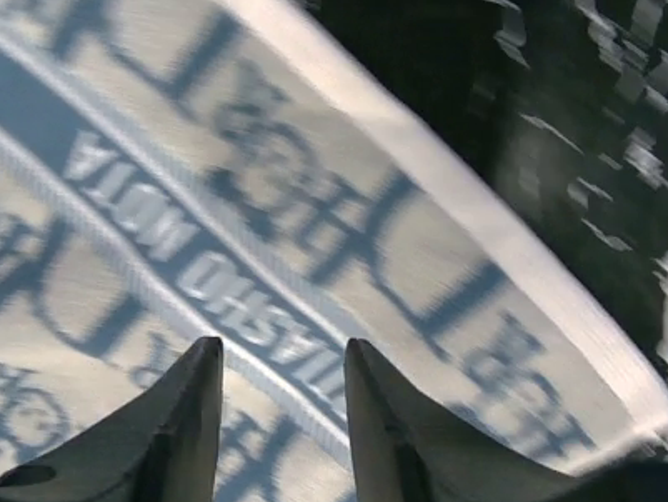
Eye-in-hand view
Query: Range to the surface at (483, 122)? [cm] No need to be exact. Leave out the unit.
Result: 20
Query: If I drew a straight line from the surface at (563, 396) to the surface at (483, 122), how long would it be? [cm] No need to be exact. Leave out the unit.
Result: 9
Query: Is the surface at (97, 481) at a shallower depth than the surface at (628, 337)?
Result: yes
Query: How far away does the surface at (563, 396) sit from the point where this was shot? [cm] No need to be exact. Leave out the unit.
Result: 22
